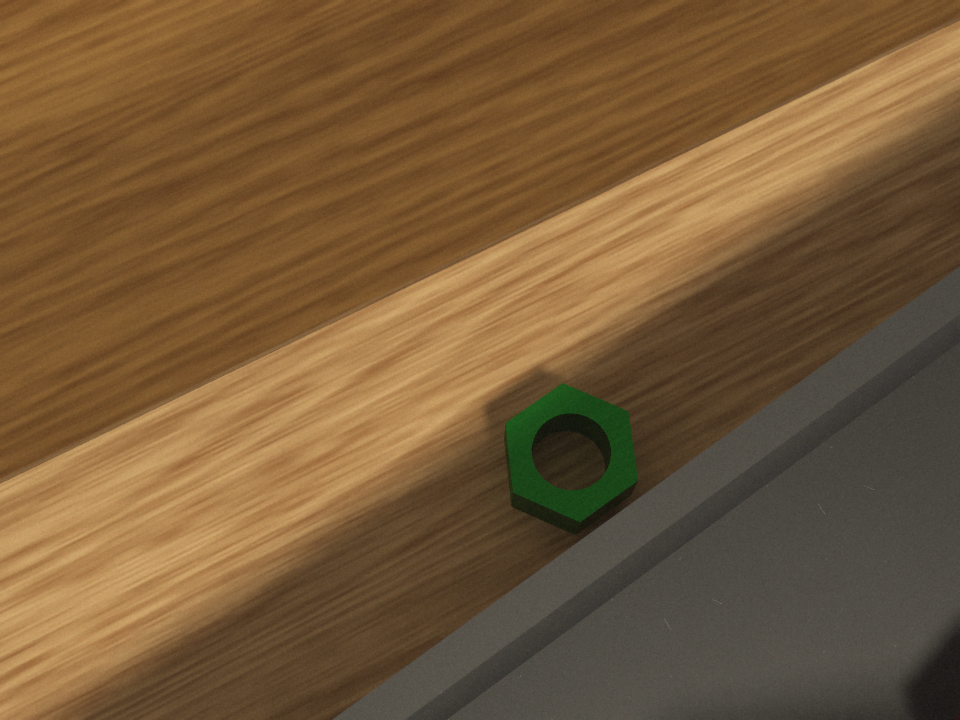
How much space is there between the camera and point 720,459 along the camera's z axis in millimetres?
297

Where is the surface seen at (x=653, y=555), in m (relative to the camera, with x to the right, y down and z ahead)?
(0.041, 0.046, 0.330)

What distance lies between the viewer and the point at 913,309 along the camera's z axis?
1.011 ft

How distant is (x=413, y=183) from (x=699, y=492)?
99.5cm

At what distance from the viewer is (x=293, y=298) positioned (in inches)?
48.44

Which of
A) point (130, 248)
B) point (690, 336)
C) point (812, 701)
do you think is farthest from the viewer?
point (130, 248)

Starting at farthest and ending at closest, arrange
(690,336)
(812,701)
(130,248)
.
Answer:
(130,248) → (690,336) → (812,701)

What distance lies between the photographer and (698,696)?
0.352 m

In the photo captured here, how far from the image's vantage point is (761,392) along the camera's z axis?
1.248ft

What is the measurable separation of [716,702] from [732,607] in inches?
0.96

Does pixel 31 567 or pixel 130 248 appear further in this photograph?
pixel 130 248

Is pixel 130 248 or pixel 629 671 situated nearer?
pixel 629 671

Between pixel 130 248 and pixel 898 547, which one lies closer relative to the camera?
pixel 898 547

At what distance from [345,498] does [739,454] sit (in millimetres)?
118

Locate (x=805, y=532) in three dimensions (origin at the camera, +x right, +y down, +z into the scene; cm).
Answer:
(8.5, 4.5, 36.5)

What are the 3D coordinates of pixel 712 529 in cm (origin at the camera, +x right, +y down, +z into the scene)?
(6.1, 4.4, 36.5)

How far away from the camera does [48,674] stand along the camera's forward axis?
0.356 m

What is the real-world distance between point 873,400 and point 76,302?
3.223 feet

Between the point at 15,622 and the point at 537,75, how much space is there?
39.94 inches

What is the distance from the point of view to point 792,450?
0.330 m

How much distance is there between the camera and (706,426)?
1.238ft

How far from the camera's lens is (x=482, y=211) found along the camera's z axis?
1258mm

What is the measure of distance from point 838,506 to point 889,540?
0.016 metres
